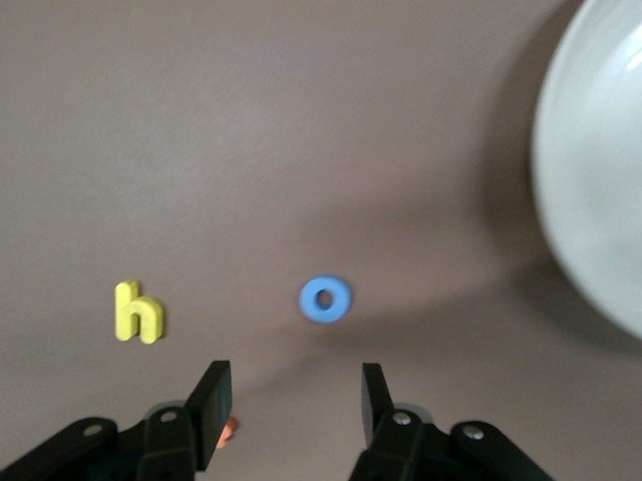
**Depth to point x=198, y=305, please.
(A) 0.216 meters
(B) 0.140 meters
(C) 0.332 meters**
(A) 0.216 meters

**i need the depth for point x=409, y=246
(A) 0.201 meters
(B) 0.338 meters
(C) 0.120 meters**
(A) 0.201 meters

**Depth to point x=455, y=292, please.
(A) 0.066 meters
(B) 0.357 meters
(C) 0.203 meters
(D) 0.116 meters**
(C) 0.203 meters

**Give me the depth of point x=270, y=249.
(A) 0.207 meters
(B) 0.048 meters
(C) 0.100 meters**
(A) 0.207 meters

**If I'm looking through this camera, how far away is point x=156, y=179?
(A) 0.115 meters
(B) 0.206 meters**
(B) 0.206 meters

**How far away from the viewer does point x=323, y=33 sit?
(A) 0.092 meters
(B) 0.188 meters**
(B) 0.188 meters

